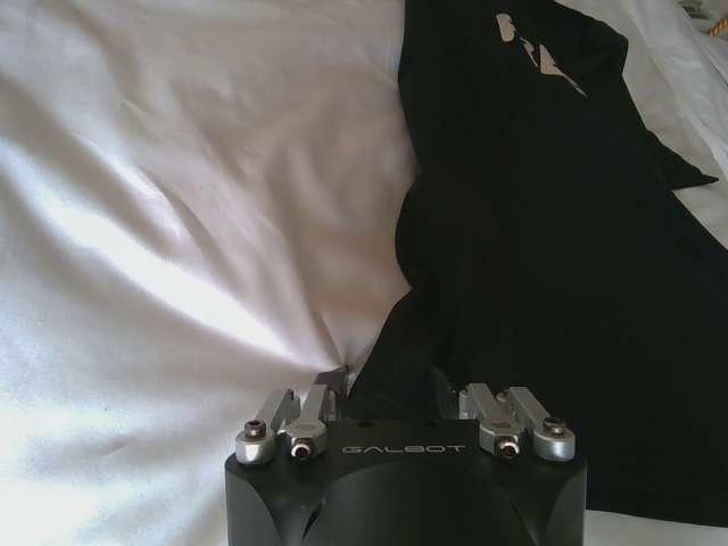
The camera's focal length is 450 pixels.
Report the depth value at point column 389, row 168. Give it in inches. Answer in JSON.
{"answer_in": 10.8}
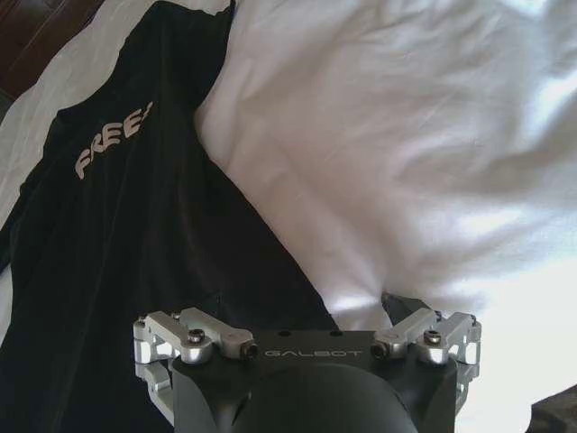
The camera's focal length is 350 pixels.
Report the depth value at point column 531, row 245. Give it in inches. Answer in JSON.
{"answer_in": 6.6}
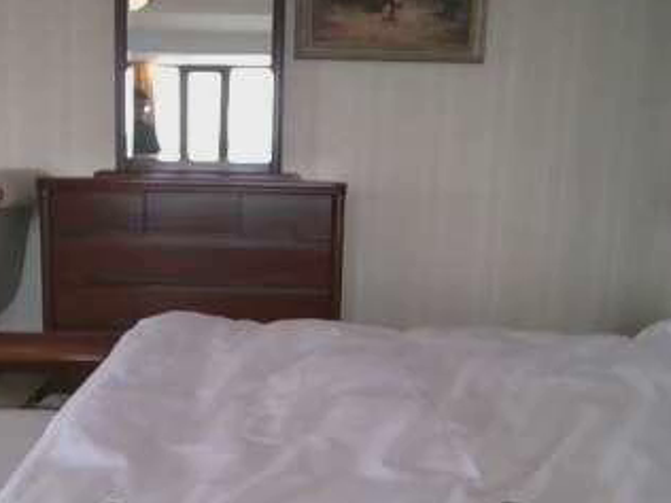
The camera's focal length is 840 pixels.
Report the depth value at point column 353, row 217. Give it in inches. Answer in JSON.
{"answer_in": 145.5}
